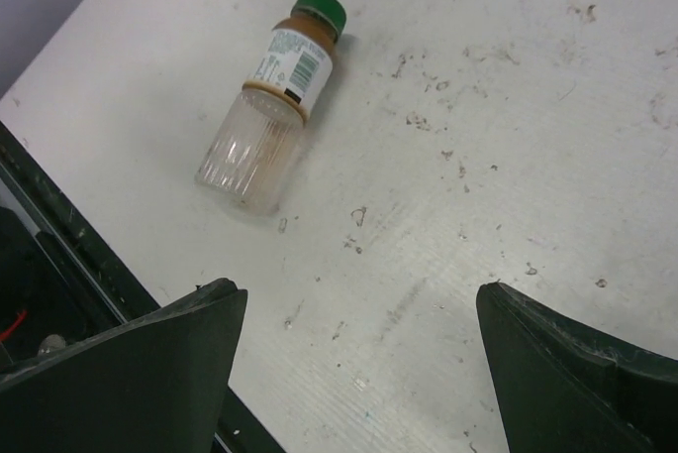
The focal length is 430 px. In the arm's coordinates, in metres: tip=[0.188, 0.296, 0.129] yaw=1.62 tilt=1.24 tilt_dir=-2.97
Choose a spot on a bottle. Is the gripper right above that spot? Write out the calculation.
Bottle: pixel (246, 164)
Spot straight below the gripper: (431, 333)
Offset right in the picture ≈ -0.120 m
Offset up in the picture ≈ 0.120 m
Picture right, in the arm's axes = (cos(yaw), sin(yaw)) = (cos(1.62), sin(1.62)) = (-0.049, 0.999)
Picture up, in the arm's axes = (-sin(yaw), cos(yaw)) = (-0.999, -0.049)
Move = offset right * picture right + offset up * picture up = -0.120 * (-0.049, 0.999) + 0.120 * (-0.999, -0.049) = (-0.114, -0.126) m
Goal = tip + move = (0.188, 0.296) + (-0.114, -0.126) = (0.074, 0.170) m
Distance to move = sqrt((-0.114)^2 + (-0.126)^2) = 0.170 m
Lined up (within 0.02 m)? 0.170 >= 0.02, so no
